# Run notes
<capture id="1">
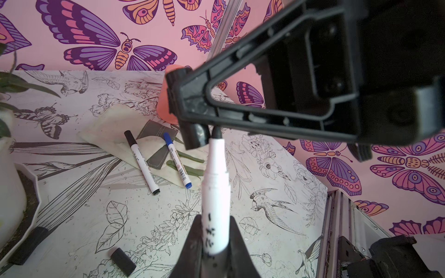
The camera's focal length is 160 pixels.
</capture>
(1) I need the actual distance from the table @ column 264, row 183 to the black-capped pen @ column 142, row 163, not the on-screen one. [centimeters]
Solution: 31.9 centimeters
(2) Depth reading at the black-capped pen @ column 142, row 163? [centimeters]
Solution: 29.9 centimeters
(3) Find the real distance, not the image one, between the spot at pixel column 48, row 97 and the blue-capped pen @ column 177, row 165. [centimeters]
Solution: 30.2 centimeters
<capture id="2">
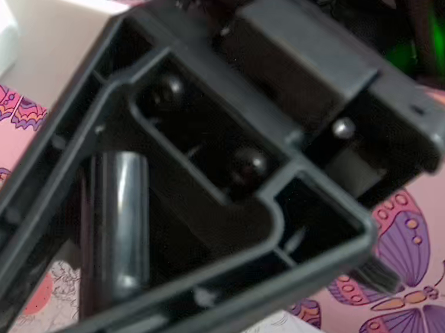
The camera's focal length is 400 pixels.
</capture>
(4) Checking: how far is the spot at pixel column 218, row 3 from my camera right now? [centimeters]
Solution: 9.4 centimeters
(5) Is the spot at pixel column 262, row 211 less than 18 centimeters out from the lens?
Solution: Yes
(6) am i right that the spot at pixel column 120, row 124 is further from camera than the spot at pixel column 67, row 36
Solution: No
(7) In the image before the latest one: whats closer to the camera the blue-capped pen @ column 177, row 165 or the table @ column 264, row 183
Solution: The blue-capped pen
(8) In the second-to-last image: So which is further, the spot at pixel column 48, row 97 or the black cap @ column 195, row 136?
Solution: The spot at pixel column 48, row 97
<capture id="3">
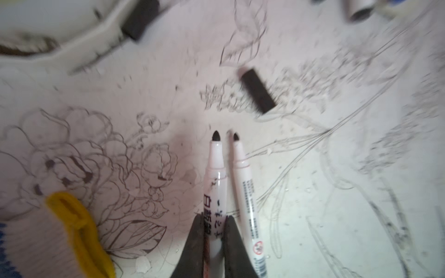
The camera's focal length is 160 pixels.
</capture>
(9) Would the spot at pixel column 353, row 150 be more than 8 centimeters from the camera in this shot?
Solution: Yes
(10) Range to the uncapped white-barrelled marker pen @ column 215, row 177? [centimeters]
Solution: 8.5 centimeters
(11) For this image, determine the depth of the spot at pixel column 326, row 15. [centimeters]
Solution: 14.3 centimeters
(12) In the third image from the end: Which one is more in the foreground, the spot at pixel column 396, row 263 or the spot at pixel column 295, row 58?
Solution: The spot at pixel column 295, row 58
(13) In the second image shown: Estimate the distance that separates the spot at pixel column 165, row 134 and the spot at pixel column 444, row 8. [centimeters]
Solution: 11.3 centimeters
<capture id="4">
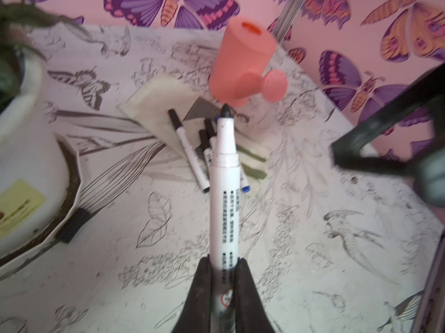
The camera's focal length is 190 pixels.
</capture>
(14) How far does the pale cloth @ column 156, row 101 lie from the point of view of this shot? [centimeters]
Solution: 31.1 centimeters
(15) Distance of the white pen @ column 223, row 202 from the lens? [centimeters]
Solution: 8.0 centimeters
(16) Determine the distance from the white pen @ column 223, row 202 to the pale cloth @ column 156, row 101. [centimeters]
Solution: 28.2 centimeters
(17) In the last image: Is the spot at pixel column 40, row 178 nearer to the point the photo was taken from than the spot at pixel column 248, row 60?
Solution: Yes
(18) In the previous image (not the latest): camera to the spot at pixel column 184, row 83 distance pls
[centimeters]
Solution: 12.8 centimeters
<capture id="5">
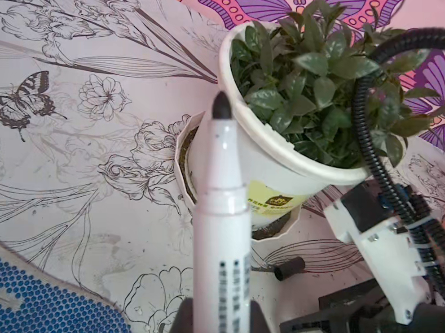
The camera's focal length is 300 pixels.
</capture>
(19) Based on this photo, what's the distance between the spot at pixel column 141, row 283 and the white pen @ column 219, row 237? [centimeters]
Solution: 23.0 centimeters
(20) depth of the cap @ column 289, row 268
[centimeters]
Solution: 32.4 centimeters
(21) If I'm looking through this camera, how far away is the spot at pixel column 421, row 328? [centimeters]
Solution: 21.2 centimeters
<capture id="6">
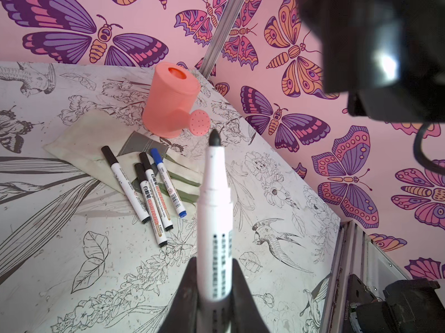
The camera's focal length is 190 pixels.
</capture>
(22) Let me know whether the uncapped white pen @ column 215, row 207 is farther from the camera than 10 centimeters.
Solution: No
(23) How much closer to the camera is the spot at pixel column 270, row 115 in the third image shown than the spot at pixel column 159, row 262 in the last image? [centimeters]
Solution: 13.5 centimeters
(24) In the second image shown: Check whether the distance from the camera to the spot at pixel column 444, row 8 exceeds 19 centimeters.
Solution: No
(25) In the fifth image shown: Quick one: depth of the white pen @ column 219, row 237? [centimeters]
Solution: 6.5 centimeters
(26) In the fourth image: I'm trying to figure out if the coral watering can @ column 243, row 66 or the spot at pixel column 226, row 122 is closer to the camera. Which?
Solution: The spot at pixel column 226, row 122
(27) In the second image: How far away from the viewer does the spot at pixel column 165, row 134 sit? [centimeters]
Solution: 8.4 centimeters
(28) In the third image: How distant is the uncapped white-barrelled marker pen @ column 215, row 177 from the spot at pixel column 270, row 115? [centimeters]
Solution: 7.8 centimeters
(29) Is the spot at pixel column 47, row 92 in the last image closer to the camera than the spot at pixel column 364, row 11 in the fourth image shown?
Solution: Yes
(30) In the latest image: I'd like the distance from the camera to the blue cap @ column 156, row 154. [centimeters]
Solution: 35.3 centimeters
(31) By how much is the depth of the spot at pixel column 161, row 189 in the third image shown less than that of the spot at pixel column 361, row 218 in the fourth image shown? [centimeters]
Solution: 24.2 centimeters
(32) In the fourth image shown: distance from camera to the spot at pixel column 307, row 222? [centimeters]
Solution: 31.7 centimeters
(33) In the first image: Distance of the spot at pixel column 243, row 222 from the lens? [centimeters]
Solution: 32.9 centimeters
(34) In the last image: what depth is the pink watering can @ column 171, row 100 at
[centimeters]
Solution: 35.4 centimeters
